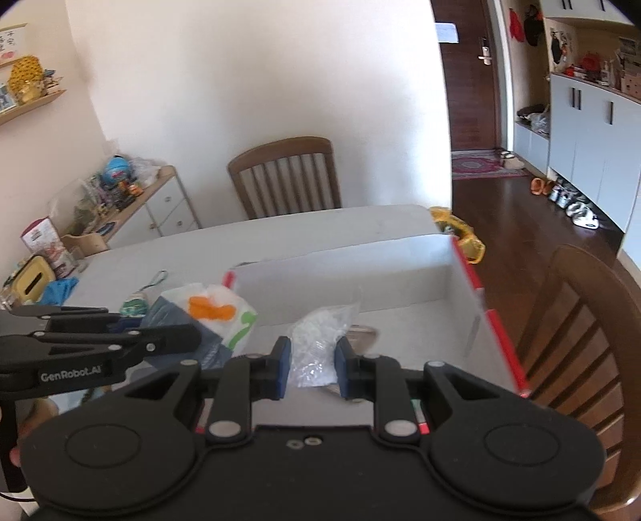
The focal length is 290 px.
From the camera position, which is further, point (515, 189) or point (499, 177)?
point (499, 177)

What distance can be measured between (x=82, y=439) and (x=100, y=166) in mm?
1630

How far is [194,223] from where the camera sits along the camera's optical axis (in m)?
1.461

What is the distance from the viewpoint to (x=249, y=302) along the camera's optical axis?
39.7 centimetres

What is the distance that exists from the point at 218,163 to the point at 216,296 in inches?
50.14

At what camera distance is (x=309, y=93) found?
1061 millimetres

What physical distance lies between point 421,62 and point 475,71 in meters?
1.885

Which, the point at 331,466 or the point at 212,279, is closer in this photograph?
the point at 331,466

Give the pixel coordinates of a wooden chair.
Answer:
[589,321]

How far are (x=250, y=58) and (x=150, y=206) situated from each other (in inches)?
29.55

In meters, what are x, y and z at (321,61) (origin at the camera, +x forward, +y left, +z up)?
(0.965, -0.034, 0.839)

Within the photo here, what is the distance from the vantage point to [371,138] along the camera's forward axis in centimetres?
116.6

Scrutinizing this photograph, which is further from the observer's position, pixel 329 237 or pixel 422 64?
pixel 422 64

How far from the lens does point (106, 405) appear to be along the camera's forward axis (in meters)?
0.054

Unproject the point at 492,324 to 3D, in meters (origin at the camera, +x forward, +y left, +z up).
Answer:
(0.224, -0.157, -0.044)

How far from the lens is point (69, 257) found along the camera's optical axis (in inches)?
30.69

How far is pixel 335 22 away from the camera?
84.8 centimetres

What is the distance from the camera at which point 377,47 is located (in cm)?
90.2

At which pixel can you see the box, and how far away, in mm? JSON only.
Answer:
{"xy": [361, 273], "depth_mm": 365}
